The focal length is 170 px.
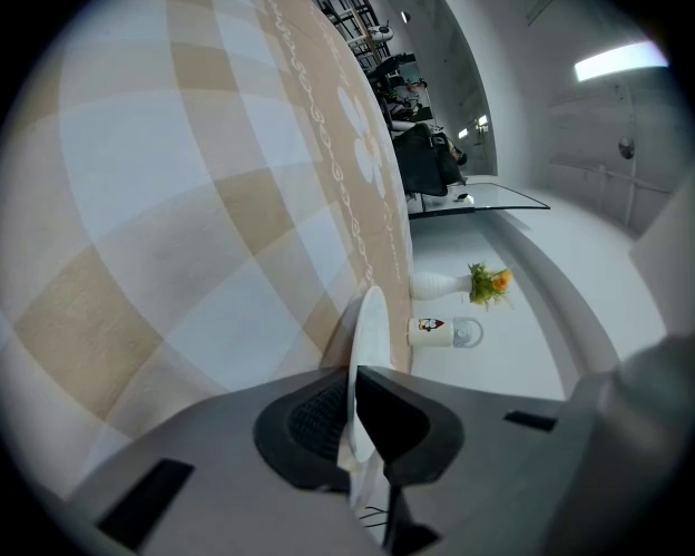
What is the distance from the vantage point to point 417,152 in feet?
3.350

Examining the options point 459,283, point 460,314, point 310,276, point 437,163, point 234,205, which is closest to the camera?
point 234,205

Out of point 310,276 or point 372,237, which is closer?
point 310,276

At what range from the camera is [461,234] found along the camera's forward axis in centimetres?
113.8

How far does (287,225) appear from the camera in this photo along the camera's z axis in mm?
72

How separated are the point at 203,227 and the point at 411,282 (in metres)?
0.523

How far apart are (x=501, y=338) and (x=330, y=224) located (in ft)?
2.512

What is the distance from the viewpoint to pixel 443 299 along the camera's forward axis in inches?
29.18

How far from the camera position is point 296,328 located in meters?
0.073

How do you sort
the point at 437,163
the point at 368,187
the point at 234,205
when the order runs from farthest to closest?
the point at 437,163 → the point at 368,187 → the point at 234,205

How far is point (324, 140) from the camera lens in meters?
0.103

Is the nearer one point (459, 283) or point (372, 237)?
point (372, 237)

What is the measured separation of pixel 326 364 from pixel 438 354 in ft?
2.021

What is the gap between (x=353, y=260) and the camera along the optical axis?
0.135m

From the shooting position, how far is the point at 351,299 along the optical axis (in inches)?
5.33

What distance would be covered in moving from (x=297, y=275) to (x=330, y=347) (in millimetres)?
51

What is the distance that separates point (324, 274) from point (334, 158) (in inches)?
3.66

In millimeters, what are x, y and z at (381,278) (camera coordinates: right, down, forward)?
(42, 0, 206)

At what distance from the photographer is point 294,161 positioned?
76mm

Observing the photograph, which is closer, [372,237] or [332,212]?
[332,212]

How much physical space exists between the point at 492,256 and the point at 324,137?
3.884 ft

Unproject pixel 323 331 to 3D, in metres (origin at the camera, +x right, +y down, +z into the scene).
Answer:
(-0.014, 0.030, 0.092)

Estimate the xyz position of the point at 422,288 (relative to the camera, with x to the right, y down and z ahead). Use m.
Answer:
(0.234, 0.031, 0.494)
